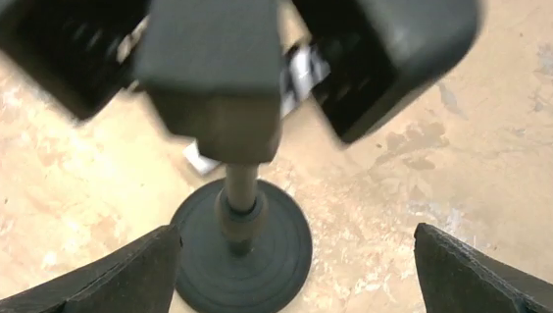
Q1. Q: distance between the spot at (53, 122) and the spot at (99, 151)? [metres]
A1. 0.044 m.

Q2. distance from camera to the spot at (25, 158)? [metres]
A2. 0.335 m.

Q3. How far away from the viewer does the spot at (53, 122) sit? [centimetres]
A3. 34.7 cm.

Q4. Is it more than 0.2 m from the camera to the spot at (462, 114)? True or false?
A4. True.

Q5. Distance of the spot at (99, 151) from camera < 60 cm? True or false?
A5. True.

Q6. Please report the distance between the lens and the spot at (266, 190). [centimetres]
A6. 33.3 cm.

